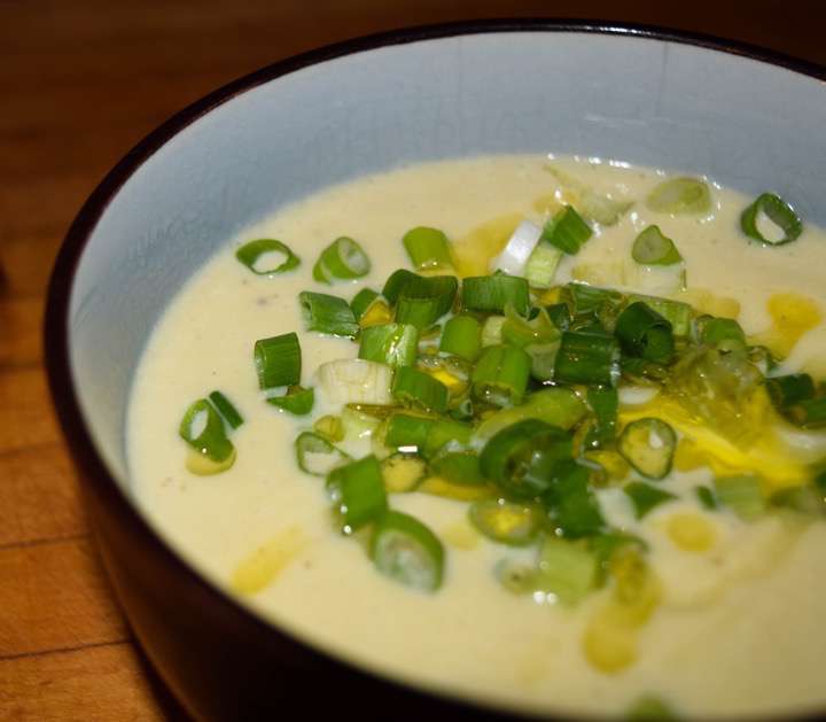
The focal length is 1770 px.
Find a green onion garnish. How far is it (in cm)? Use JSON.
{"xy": [526, 457], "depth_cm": 25.0}
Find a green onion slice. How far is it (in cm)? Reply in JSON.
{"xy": [407, 551], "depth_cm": 24.6}
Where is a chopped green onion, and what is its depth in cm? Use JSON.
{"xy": [538, 409], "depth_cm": 26.2}
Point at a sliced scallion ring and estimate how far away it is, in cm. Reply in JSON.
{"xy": [267, 257], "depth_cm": 30.1}
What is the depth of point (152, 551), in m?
0.212
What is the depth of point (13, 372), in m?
0.321
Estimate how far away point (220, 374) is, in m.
0.278
